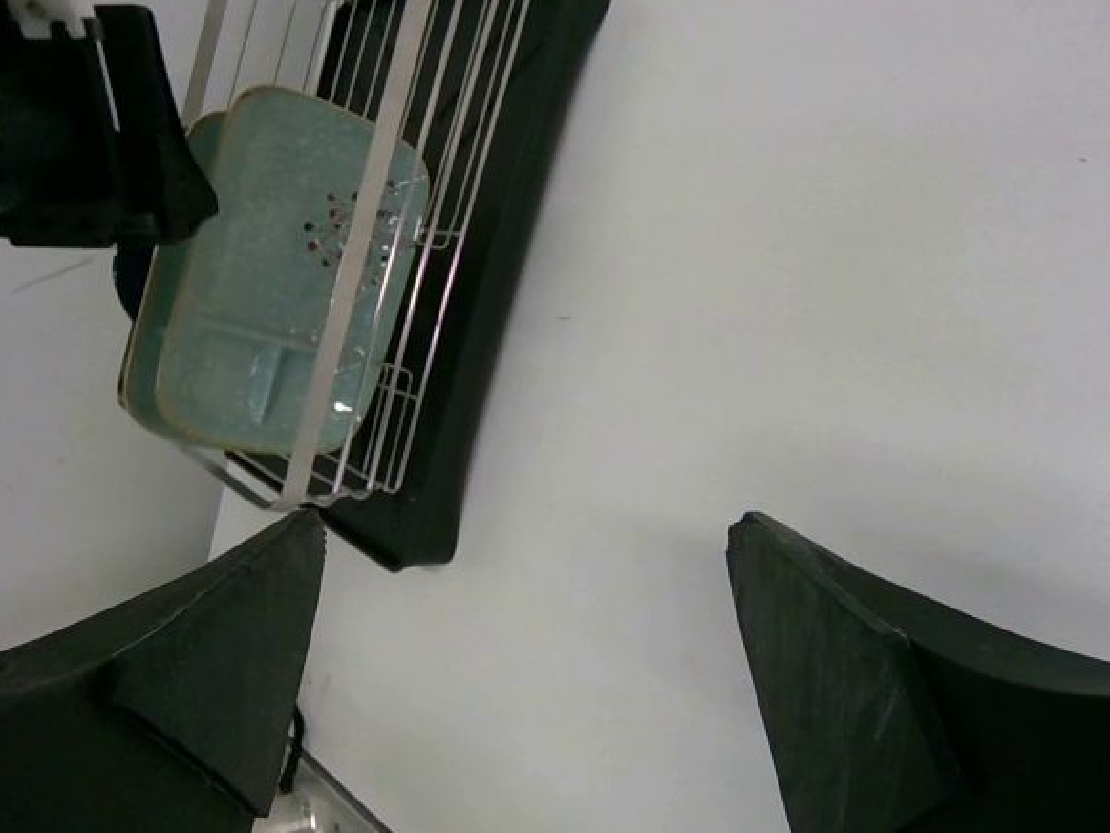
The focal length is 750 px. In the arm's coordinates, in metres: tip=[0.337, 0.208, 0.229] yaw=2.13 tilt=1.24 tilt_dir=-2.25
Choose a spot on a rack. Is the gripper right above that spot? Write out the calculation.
Rack: pixel (469, 180)
Spot straight below the gripper: (917, 569)
Offset right in the picture ≈ -0.217 m
Offset up in the picture ≈ 0.250 m
Picture right, in the arm's axes = (cos(yaw), sin(yaw)) = (cos(2.13), sin(2.13)) = (-0.531, 0.848)
Picture up, in the arm's axes = (-sin(yaw), cos(yaw)) = (-0.848, -0.531)
Move = offset right × picture right + offset up × picture up = -0.217 × (-0.531, 0.848) + 0.250 × (-0.848, -0.531) = (-0.097, -0.317) m
New position = tip + move = (0.337, 0.208) + (-0.097, -0.317) = (0.240, -0.109) m
Length of the move = √((-0.097)² + (-0.317)²) = 0.332 m
Lined up (within 0.02 m)? 0.332 ≥ 0.02, so no
